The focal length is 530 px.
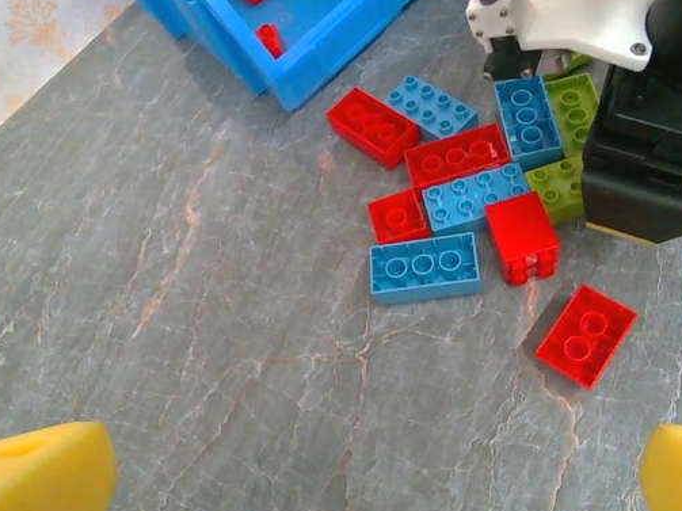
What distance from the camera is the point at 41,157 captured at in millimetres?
506

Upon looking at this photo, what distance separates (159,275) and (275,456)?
0.540ft

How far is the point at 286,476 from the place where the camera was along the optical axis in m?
0.31

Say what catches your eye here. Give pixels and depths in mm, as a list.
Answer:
- grey desk (214, 373): 349 mm

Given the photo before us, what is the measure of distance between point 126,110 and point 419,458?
402mm

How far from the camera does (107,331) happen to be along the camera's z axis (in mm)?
391

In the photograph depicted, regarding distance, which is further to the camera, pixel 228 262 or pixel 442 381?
pixel 228 262

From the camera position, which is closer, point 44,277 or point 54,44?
point 44,277

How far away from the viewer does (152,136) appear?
0.47 meters

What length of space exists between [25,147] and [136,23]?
0.552 ft

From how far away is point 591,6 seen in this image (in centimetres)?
21.8

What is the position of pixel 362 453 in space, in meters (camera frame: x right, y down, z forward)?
(0.012, 0.110, 0.298)

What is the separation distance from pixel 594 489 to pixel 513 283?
0.379ft

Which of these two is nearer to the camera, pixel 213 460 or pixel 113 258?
pixel 213 460

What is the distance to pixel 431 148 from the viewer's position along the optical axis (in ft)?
1.15

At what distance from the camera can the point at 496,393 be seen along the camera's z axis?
29.0 centimetres

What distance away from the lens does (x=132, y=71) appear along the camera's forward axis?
20.63 inches

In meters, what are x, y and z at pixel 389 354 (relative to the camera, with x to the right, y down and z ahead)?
(0.030, 0.059, 0.319)
